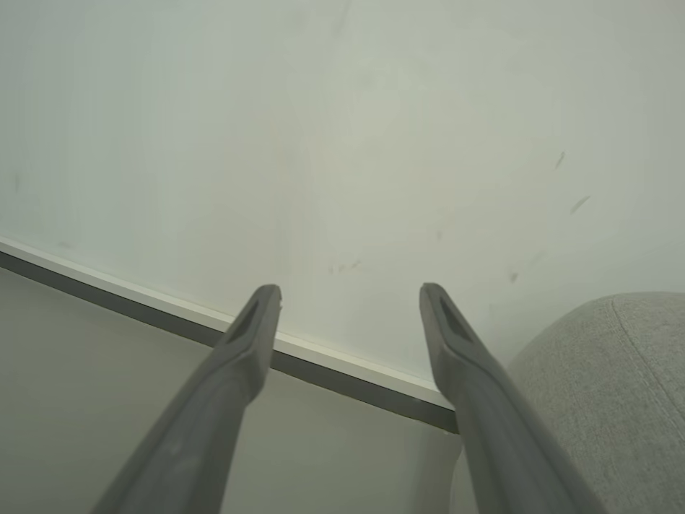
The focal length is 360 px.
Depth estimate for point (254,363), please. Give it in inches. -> The depth of point (254,363) is 3.5 inches.
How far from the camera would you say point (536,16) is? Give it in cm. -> The camera sees point (536,16) at a depth of 30.7 centimeters.
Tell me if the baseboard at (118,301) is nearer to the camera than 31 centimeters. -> no
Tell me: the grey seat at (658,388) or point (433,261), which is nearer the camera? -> Looking at the grey seat at (658,388) and point (433,261), what sits nearer the lens is the grey seat at (658,388).
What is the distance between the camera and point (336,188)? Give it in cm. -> From the lens, point (336,188) is about 41.9 centimeters away.
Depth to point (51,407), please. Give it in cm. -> Point (51,407) sits 44.6 centimeters from the camera.
